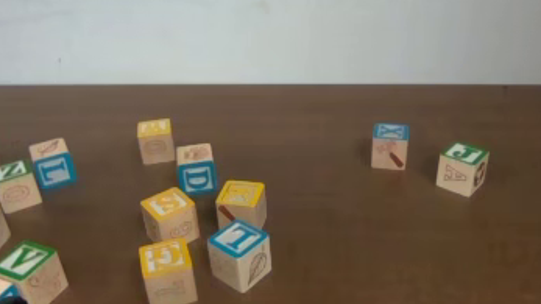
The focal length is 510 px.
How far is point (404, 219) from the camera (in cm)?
39.1
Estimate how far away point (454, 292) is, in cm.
32.3
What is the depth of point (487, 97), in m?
0.576
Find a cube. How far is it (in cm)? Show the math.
Location: (30, 268)
Opposite edges: (12, 251), (56, 295)
Size in the image = sqrt((56 - 12)^2 + (295 - 251)^2) = 62 px
True size ≈ 4.0 cm
Depth = focal length * true size / size in the image = 510 * 4.0 / 62 = 32.9 cm
